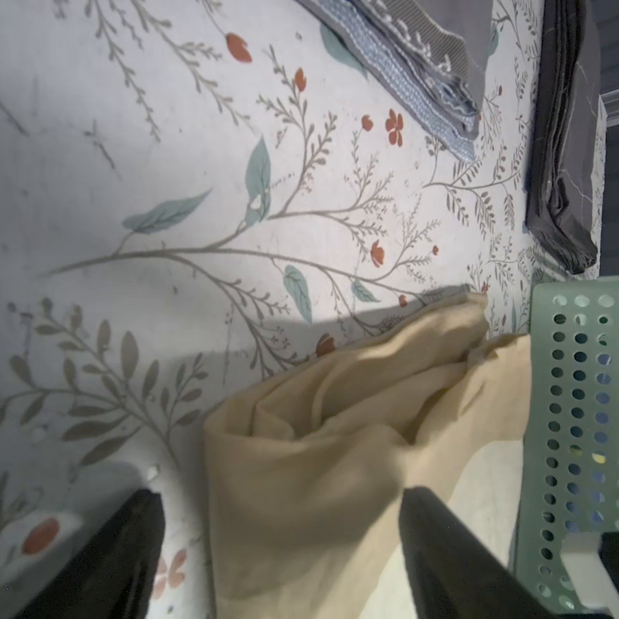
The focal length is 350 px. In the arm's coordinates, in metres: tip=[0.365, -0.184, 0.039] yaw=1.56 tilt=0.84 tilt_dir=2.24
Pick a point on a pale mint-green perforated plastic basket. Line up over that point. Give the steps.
Pale mint-green perforated plastic basket: at (602, 323)
Spot straight below the gripper: (228, 473)
Offset right in the image ≈ 0.326 m
Offset up in the image ≈ 0.042 m
Image right, in the arm's axes = (cos(yaw), sin(yaw)) = (cos(1.56), sin(1.56)) = (0.011, 1.000)
Image up, in the arm's axes = (-sin(yaw), cos(yaw)) = (-1.000, 0.011)
Move = offset right × image right + offset up × image up = 0.326 × (0.011, 1.000) + 0.042 × (-1.000, 0.011) = (-0.038, 0.326) m
Goal = tip + move = (0.365, -0.184) + (-0.038, 0.326) = (0.327, 0.142) m
Length of the move = √((-0.038)² + 0.326²) = 0.328 m
Already lined up (within 0.02 m)? 0.328 ≥ 0.02, so no
